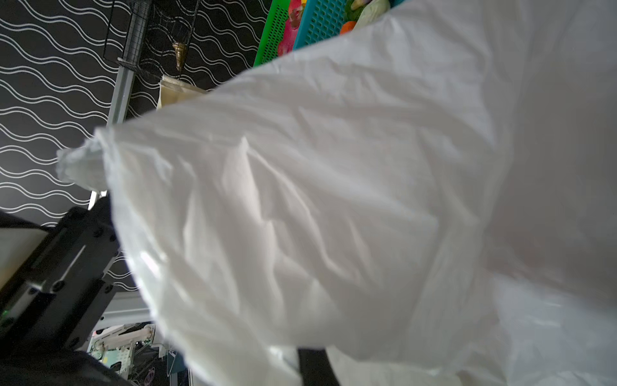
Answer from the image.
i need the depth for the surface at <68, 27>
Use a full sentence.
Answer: The range from the camera to the surface at <68, 27> is 47 cm.
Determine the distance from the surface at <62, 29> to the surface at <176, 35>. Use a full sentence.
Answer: The distance from the surface at <62, 29> to the surface at <176, 35> is 23 cm.
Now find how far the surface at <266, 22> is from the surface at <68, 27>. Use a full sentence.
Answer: The surface at <266, 22> lies at a distance from the surface at <68, 27> of about 46 cm.
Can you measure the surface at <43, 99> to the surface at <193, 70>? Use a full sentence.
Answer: From the surface at <43, 99> to the surface at <193, 70> it is 33 cm.
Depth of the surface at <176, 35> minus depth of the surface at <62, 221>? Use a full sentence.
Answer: In this image, the surface at <176, 35> is behind the surface at <62, 221> by roughly 40 cm.
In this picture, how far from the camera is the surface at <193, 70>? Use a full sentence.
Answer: Along the camera's viewing axis, the surface at <193, 70> is 61 cm out.
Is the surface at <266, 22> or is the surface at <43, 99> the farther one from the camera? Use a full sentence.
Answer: For the surface at <266, 22> versus the surface at <43, 99>, the deeper object is the surface at <266, 22>.
